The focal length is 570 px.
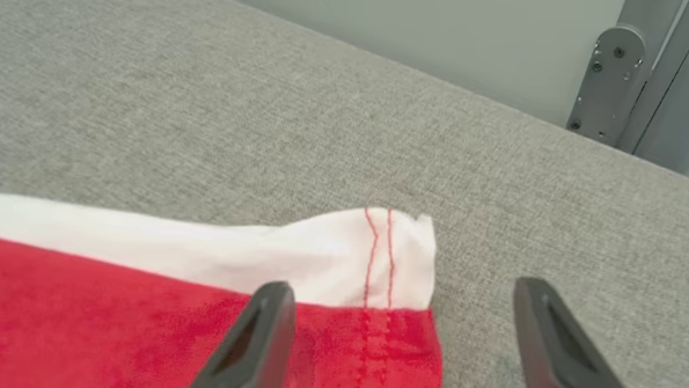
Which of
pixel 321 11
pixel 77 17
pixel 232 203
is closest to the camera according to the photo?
pixel 232 203

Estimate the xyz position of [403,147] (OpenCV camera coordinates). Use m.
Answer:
(0.020, -0.015, 0.191)

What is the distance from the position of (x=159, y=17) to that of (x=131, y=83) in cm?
4.5

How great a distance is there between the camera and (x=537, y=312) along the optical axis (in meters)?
0.094

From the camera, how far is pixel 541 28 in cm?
44.5

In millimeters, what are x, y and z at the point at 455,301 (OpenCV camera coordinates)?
(29, 29, 148)

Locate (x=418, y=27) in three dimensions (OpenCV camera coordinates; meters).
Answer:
(0.064, -0.143, 0.507)

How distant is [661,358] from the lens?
0.457 ft

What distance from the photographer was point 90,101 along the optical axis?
19.6cm

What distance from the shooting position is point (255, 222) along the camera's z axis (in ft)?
0.532

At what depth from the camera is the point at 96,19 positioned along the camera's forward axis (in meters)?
0.232

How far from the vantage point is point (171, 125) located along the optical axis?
0.190 metres

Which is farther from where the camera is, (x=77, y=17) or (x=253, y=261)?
(x=77, y=17)

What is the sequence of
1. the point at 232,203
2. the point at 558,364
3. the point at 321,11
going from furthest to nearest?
the point at 321,11 > the point at 232,203 > the point at 558,364

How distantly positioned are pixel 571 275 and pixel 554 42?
13.30 inches

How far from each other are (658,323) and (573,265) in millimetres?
27

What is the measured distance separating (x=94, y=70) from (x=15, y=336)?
0.111 m

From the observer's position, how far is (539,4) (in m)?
0.431

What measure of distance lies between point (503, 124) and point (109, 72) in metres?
0.140

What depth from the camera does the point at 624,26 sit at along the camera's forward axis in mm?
411

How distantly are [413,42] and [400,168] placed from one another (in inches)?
14.22

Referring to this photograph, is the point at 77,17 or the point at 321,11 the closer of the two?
the point at 77,17

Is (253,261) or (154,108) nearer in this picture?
(253,261)
